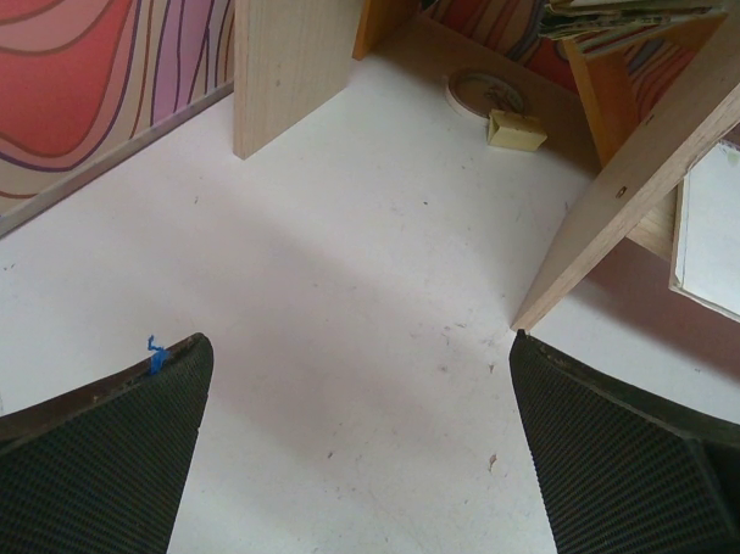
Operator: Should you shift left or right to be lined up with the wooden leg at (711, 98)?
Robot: Right, judging by the image.
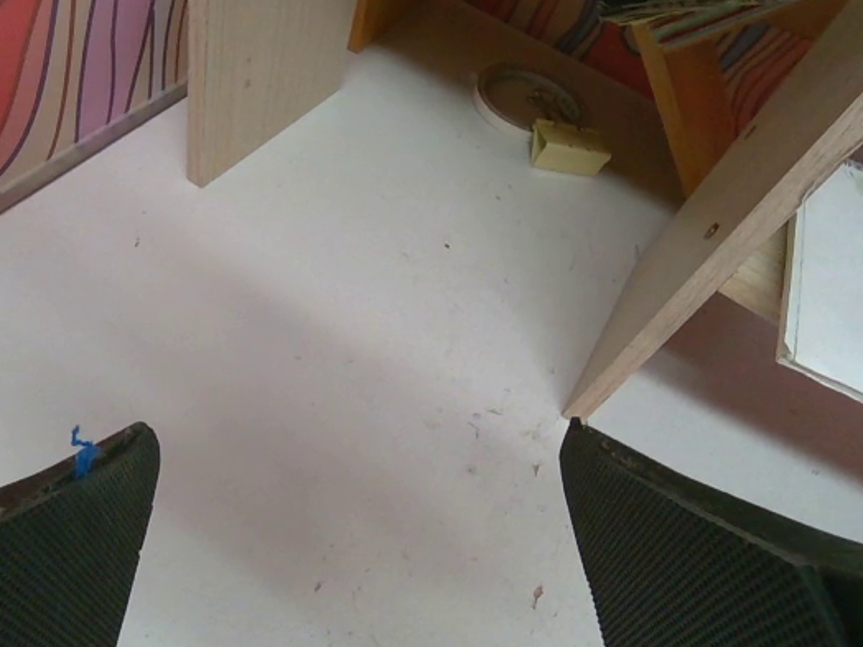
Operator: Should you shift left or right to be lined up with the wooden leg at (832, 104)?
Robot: Right, judging by the image.
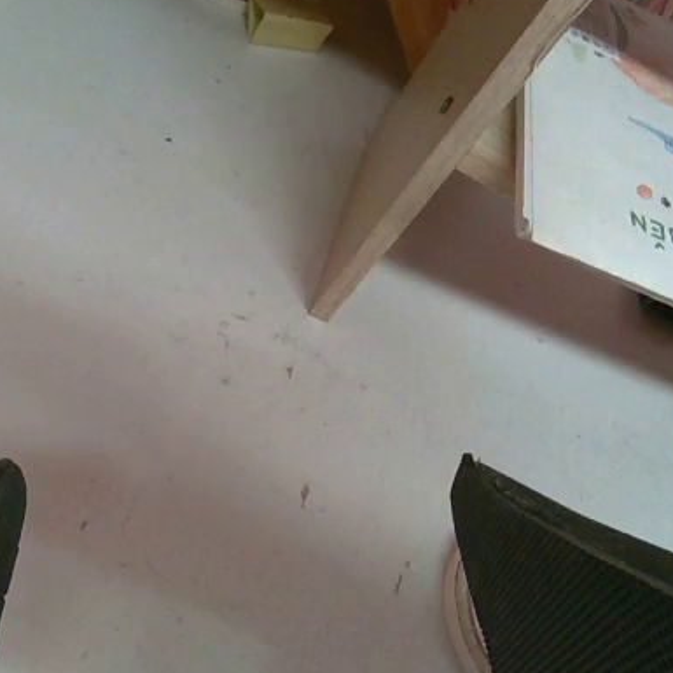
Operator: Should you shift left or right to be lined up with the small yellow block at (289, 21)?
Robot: Right, judging by the image.
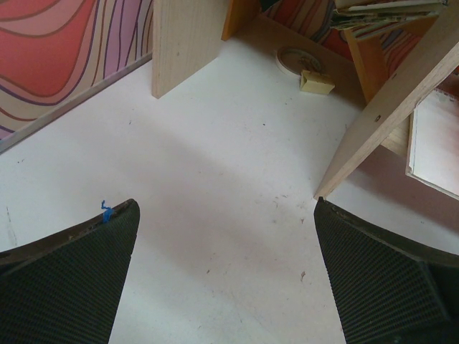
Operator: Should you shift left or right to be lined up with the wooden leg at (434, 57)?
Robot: Right, judging by the image.
